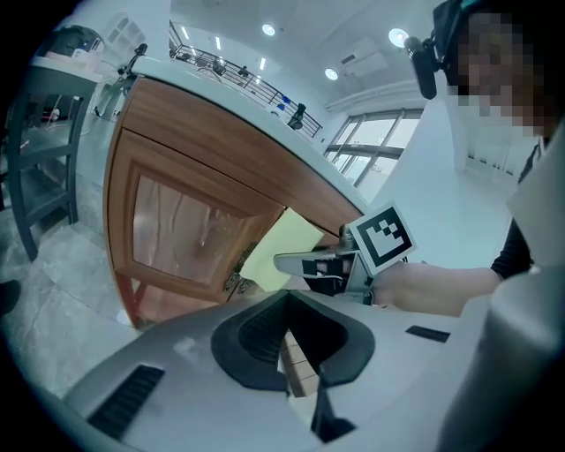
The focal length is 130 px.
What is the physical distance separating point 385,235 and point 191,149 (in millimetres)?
251

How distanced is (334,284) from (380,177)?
3582 mm

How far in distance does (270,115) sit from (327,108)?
702.8 centimetres

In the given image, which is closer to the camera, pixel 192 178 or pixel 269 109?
pixel 192 178

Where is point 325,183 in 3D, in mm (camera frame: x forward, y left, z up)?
(207, -65, 68)

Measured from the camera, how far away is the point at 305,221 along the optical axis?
206mm

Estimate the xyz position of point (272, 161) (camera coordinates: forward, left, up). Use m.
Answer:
(0.170, 0.017, 0.086)

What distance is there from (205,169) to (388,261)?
24.7 centimetres

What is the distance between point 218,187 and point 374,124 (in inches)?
208.69

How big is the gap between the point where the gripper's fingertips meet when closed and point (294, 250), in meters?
0.10

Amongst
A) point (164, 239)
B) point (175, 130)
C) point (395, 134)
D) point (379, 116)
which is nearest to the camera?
point (175, 130)

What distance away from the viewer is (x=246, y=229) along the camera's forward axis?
0.691 feet

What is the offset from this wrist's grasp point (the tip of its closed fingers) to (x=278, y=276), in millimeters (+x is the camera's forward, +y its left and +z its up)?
(106, 19, -33)

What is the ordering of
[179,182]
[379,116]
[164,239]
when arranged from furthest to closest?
[379,116] > [164,239] > [179,182]

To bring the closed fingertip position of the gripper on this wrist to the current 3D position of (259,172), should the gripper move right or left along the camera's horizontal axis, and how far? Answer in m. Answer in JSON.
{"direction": "left", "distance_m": 0.042}

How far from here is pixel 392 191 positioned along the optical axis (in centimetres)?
208.2

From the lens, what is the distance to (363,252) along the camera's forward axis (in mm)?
134

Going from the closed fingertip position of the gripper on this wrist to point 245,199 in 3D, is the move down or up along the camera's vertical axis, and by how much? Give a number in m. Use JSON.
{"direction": "up", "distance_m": 0.090}

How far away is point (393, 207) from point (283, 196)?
0.483ft

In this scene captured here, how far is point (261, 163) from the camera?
168 millimetres

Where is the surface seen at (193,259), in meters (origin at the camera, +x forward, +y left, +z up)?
(0.213, 0.167, -0.062)

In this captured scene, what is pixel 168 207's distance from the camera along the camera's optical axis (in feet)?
0.53

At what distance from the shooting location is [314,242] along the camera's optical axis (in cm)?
20.9

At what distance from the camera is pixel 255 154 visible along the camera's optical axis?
0.16 meters

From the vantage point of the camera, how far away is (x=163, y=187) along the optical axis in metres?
0.14

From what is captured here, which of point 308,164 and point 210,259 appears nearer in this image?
point 308,164
